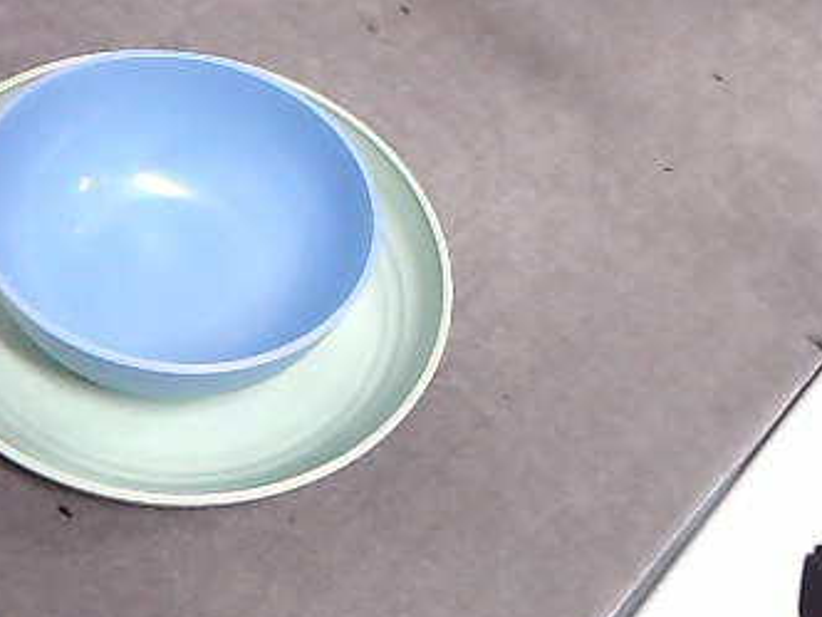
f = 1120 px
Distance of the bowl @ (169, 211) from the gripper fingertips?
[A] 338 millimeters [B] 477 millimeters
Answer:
A
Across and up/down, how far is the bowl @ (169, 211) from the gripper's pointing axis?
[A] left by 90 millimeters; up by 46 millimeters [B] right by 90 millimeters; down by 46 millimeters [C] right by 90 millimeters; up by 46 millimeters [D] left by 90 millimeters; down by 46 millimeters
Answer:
D
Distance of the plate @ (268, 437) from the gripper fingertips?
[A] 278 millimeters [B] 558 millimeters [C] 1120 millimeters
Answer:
A
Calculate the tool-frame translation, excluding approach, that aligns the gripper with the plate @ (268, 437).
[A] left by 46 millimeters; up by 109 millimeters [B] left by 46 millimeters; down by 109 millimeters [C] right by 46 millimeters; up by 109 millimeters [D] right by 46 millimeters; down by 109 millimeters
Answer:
B
